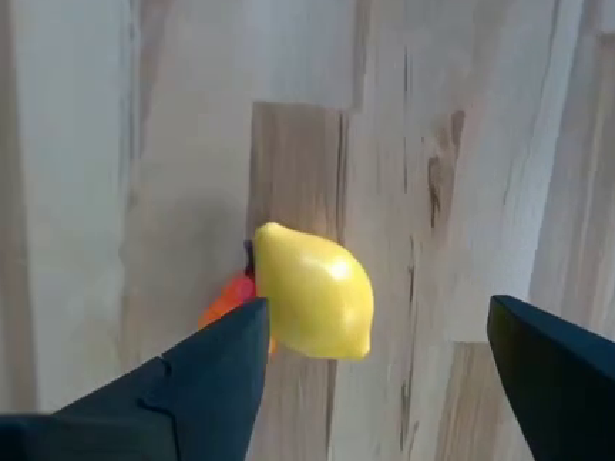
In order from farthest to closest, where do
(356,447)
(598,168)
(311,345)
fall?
(356,447), (598,168), (311,345)

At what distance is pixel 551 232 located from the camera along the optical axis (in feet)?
0.669

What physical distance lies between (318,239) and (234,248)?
4.1 cm

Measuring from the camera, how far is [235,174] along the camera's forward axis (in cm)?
19.5

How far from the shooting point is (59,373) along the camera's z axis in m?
0.213

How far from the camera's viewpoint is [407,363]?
216mm

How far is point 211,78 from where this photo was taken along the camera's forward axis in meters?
0.186

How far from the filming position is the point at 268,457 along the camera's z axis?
0.740 ft

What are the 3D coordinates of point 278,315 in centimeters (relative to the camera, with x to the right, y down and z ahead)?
(-1.0, 3.1, 17.2)

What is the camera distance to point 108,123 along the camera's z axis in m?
0.189

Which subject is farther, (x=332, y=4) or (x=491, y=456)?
(x=491, y=456)

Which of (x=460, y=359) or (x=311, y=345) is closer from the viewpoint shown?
(x=311, y=345)

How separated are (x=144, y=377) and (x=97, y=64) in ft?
0.507

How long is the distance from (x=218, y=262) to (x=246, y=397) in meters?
0.120

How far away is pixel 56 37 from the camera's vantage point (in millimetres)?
182

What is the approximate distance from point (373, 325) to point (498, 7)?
5.72 inches

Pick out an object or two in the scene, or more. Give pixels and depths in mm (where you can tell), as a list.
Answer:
- yellow lemon (312, 293): 169 mm
- small orange fruit (218, 308)

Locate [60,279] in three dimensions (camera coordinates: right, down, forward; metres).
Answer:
(-0.104, 0.021, 0.203)
